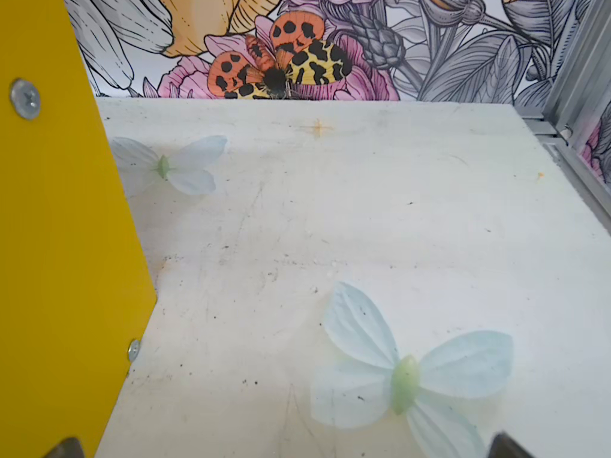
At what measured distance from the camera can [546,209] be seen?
1.027ft

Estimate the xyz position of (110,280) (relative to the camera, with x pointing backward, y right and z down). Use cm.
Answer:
(-18.9, -9.4, 2.3)

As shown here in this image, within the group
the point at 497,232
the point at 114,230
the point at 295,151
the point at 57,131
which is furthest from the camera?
the point at 295,151

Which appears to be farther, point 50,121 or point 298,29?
point 298,29

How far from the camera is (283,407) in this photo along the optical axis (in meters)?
0.199

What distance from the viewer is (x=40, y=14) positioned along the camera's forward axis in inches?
5.50

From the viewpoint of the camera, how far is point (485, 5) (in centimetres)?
39.3

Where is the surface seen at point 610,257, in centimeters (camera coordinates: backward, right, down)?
(-28.2, 20.3, 1.8)

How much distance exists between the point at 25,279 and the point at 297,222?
18.0cm

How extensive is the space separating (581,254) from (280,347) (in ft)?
0.699

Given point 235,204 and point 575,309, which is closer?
point 575,309

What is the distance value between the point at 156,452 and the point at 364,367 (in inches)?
4.29

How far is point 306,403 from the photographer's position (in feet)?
0.660

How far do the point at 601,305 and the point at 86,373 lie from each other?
0.937 feet

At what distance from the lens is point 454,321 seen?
0.239 metres

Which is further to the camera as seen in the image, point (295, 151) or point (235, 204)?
point (295, 151)

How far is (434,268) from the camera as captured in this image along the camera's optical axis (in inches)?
10.51

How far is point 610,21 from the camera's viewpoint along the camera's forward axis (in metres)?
0.387

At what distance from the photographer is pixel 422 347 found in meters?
0.226

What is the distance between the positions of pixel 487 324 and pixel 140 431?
0.638ft

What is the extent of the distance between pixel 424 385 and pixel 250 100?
30.7 centimetres

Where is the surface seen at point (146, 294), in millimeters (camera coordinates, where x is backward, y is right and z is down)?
(-225, -91, 35)

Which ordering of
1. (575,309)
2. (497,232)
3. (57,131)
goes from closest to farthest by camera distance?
1. (57,131)
2. (575,309)
3. (497,232)
